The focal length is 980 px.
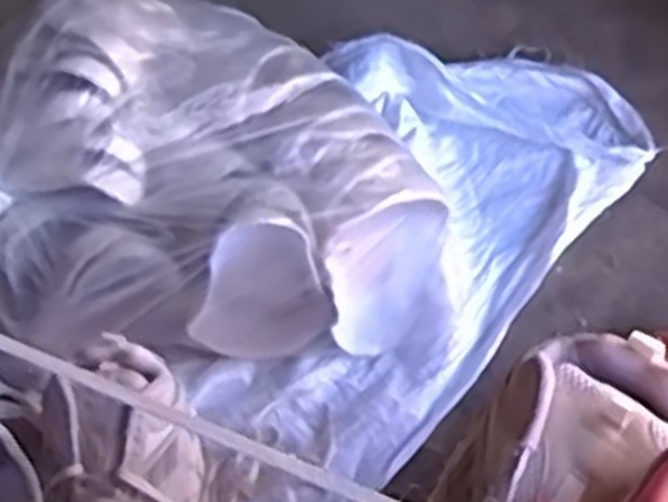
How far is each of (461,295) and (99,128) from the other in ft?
1.332

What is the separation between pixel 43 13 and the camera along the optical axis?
99.4 cm

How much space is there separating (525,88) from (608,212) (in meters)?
0.191

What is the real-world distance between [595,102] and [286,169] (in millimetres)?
423

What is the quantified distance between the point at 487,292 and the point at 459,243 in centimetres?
6.9

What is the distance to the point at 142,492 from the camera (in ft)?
2.948

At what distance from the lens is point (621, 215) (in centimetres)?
108.2

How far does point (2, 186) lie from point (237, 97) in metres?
0.237

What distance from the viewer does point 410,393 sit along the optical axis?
1.009m

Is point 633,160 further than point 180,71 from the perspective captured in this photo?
Yes

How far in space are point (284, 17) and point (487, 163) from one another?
34.5 cm

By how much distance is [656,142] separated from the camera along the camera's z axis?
111.2cm

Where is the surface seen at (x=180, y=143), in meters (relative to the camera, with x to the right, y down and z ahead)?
(-0.146, -0.103, 0.940)

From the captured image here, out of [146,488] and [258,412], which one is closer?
[146,488]

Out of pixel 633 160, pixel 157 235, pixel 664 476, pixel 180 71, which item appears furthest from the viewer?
pixel 633 160

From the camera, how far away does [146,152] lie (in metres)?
0.930

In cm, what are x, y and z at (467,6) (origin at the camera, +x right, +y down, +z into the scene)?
(17.4, -31.9, 125.0)

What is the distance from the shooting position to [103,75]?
0.924m

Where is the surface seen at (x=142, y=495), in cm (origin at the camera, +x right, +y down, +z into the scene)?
(-16.9, 21.6, 89.9)

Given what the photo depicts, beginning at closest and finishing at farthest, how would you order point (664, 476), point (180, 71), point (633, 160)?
1. point (664, 476)
2. point (180, 71)
3. point (633, 160)

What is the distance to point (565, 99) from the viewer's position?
1156 mm

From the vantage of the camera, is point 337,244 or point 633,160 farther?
point 633,160

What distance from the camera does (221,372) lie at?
103.3 cm
